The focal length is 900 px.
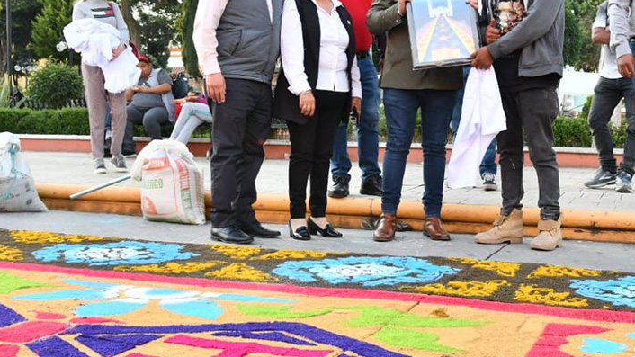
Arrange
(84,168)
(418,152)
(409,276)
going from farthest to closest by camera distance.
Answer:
(418,152) > (84,168) > (409,276)

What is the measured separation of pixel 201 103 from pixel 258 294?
18.7 feet

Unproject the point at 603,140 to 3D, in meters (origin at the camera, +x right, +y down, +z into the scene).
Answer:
(2.33, -0.31, 7.20)

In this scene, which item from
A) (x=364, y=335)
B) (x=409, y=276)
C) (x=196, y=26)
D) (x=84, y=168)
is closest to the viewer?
(x=364, y=335)

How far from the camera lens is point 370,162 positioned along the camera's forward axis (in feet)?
20.9

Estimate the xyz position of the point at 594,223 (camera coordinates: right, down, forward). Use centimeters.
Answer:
(158, 26, 506)

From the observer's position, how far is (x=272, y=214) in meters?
5.94

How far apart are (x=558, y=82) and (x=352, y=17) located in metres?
1.56

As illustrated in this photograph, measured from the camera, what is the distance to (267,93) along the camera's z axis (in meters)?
5.14

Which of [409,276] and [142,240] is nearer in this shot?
[409,276]

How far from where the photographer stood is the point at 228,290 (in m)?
3.68

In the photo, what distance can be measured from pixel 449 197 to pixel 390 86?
4.66ft

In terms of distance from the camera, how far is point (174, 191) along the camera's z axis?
565 cm

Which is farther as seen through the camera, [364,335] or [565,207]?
[565,207]

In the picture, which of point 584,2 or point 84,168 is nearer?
point 84,168

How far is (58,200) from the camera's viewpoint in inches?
259

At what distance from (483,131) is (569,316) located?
5.73 ft

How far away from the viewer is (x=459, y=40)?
4.75 m

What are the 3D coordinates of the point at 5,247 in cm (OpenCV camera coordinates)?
(-161, 36, 475)

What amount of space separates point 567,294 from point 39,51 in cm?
4136

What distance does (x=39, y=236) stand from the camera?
16.8 feet

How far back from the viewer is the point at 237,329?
296 cm

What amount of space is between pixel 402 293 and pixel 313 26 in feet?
6.41
